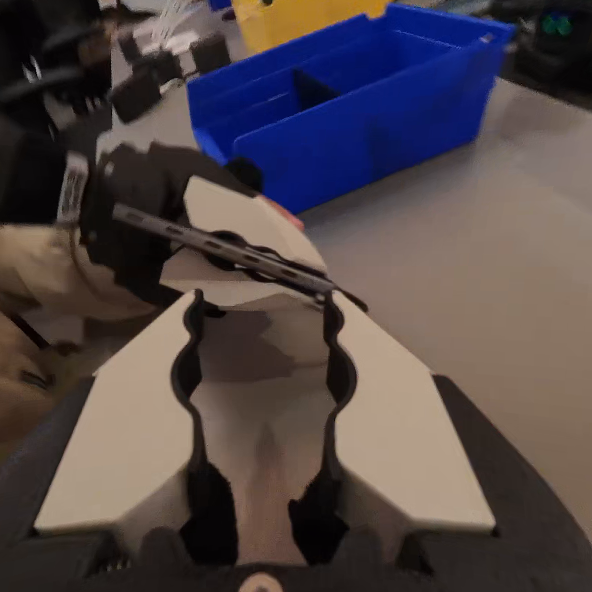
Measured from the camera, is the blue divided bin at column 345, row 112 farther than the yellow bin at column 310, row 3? no
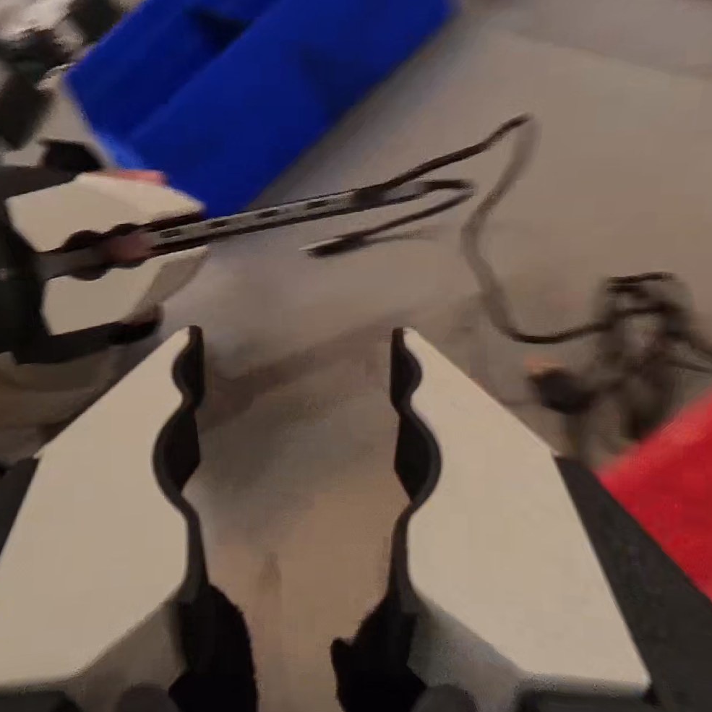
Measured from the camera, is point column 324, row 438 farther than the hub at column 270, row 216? yes
